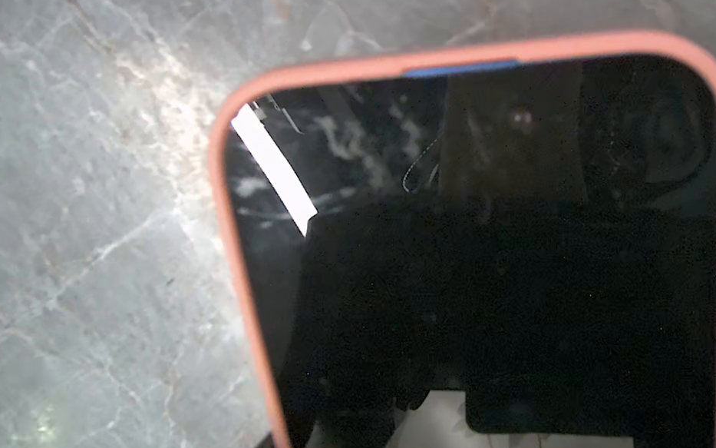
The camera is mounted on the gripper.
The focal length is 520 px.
(1) Can you measure pixel x=334, y=381 to pixel x=689, y=147 (millimetres)? No need to be exact.
Solution: 61 mm
(2) Does the camera see pixel x=383, y=343 at a greater distance than pixel x=227, y=290? (yes/no)
Solution: no
(3) how much behind pixel x=689, y=147 is pixel x=175, y=432
In millimetres, please. No need to be exact.
Solution: 90 mm
(4) Is pixel x=234, y=370 farther from the camera than pixel x=334, y=381, or is it the other way around?
Solution: pixel x=234, y=370
(5) Pixel x=35, y=88 — depth (millimetres)? No need to be exact.
Solution: 133 mm
(6) Roughly how far is pixel x=234, y=370 from pixel x=227, y=290 in the actual scene (millimetres)? No need to be exact.
Solution: 19 mm
